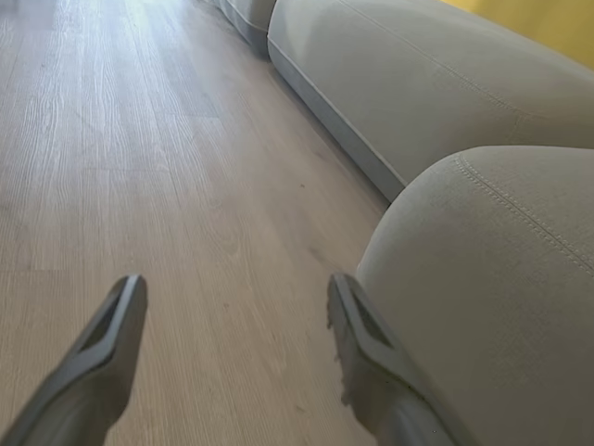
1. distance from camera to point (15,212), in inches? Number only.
28.9
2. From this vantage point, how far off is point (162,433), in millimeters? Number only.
508
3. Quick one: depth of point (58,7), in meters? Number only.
1.695
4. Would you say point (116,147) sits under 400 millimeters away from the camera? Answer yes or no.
no
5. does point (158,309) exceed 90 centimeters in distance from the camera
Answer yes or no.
no
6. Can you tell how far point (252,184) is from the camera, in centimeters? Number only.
100.6
